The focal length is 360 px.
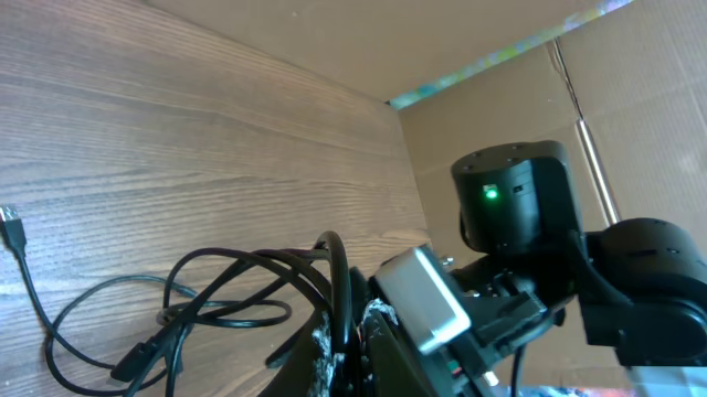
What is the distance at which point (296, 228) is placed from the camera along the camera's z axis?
0.627 m

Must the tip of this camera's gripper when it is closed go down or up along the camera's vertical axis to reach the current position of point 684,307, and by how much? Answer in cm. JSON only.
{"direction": "down", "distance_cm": 2.3}

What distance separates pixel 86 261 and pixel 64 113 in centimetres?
16.8

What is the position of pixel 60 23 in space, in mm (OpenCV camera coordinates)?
(-344, -205, 415)

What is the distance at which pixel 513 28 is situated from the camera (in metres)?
0.815

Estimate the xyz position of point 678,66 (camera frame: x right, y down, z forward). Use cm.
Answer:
(67.3, -27.5, 73.8)

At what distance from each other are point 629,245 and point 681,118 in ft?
2.468

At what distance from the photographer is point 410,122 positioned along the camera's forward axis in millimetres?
1088

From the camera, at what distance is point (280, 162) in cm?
64.0

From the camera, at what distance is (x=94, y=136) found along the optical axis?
41.1 cm

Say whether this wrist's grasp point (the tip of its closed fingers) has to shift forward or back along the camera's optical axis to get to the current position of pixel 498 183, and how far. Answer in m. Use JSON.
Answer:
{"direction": "forward", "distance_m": 0.117}

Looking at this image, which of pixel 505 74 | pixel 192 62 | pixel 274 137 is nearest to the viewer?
pixel 192 62

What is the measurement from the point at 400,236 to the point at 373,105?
0.371 metres

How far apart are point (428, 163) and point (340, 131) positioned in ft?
1.112

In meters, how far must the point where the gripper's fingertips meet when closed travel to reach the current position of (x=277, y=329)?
0.485

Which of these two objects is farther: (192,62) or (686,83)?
(686,83)

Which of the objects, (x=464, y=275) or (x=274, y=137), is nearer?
(x=464, y=275)

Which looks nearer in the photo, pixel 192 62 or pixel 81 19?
pixel 81 19

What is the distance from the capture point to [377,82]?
919 millimetres

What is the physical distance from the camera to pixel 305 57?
74.1 centimetres

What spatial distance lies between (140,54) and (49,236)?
0.270 m

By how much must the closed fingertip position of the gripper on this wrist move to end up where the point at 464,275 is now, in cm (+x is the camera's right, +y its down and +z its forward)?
(7.4, 1.7, 14.3)

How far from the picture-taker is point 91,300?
0.367 metres

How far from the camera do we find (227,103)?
0.583m

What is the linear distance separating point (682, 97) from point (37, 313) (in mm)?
1100

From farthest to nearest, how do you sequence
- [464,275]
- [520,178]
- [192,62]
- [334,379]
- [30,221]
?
[192,62], [30,221], [464,275], [520,178], [334,379]

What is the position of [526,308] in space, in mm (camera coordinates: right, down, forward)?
(97, 62, 201)
